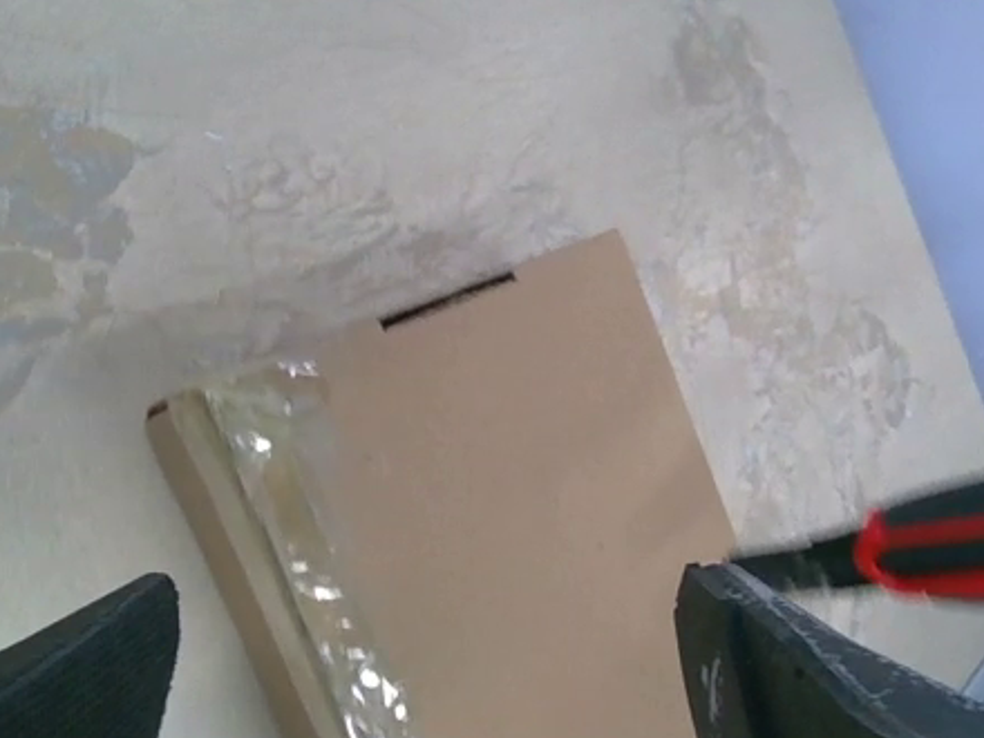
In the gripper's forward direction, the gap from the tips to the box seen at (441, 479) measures 11 centimetres.
